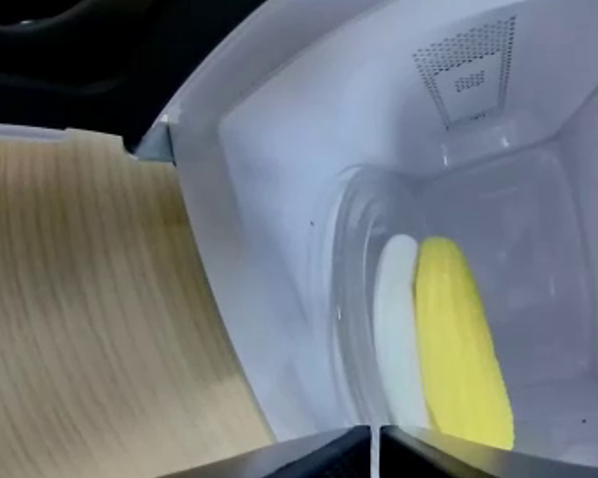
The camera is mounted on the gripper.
Q1. How far off is the surface at column 295, row 283 from the surface at column 184, row 221?
A1. 0.060 meters

Q2. Camera-wise, the surface at column 203, row 143 or the surface at column 544, row 261, which is closer?
A2. the surface at column 203, row 143

Q3. Is the surface at column 295, row 283 in front of the surface at column 420, row 164, as seen from the camera?
A3. yes

